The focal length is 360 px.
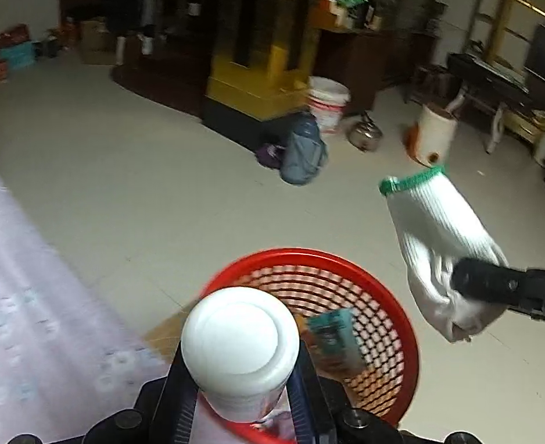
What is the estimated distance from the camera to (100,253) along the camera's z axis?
1.325m

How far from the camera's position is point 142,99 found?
2.483m

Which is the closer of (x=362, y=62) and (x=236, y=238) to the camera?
(x=236, y=238)

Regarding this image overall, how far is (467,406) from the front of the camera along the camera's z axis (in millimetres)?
1073

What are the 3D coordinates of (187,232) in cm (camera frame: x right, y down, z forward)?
(-35.9, 4.2, 149.4)

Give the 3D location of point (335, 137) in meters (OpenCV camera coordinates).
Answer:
(0.443, -0.591, 2.431)

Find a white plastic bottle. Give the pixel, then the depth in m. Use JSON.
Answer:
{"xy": [240, 345], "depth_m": 0.080}

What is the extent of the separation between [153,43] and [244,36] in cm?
153.5

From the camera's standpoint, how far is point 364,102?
267.8 centimetres

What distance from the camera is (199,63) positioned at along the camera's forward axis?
248.7cm

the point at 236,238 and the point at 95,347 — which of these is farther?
the point at 236,238

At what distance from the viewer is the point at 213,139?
2128 mm

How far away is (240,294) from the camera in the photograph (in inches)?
3.58

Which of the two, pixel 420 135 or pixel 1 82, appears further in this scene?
pixel 1 82

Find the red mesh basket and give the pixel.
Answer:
[381, 294]

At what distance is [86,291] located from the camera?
0.315 meters

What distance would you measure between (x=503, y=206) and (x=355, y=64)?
1472 millimetres

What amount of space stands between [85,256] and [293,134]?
111.1 cm

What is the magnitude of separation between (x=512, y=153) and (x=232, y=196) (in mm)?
3244
